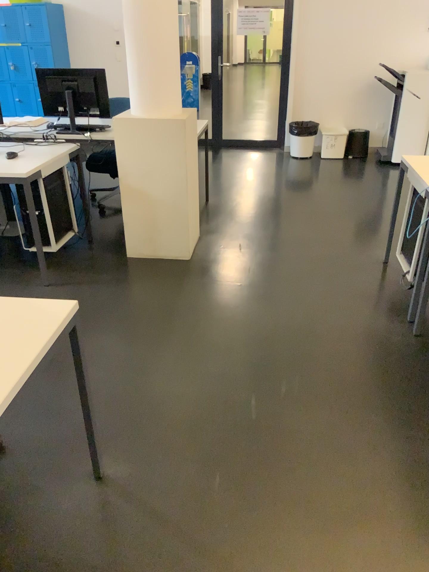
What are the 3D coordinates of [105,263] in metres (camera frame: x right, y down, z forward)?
(-0.77, -0.11, 3.38)

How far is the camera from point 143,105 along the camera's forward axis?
9.77 ft

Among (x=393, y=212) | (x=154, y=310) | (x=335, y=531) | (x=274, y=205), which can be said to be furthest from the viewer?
(x=274, y=205)

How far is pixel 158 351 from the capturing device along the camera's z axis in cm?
244

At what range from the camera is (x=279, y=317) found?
2711 millimetres

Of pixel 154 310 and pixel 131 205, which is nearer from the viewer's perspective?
pixel 154 310

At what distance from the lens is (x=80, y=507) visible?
5.32 ft

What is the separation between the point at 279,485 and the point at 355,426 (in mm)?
447

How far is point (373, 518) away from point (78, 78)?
3.51 meters

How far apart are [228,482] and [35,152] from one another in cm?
255

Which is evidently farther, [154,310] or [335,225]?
[335,225]

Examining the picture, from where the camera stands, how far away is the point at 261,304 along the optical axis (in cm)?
285

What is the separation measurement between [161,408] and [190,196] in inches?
67.6

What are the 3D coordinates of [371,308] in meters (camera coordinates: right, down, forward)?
(0.91, 0.17, 2.78)

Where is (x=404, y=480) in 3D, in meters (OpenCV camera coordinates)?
(0.69, 0.72, 1.72)

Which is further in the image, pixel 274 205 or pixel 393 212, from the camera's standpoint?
pixel 274 205

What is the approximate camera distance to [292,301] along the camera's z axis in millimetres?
2863

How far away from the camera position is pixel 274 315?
2.73m

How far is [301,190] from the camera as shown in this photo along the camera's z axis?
4961 mm

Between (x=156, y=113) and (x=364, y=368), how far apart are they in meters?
1.97

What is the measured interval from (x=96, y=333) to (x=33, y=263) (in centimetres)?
112

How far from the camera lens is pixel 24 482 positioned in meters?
1.71

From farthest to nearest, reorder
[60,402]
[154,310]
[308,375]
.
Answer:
1. [154,310]
2. [308,375]
3. [60,402]
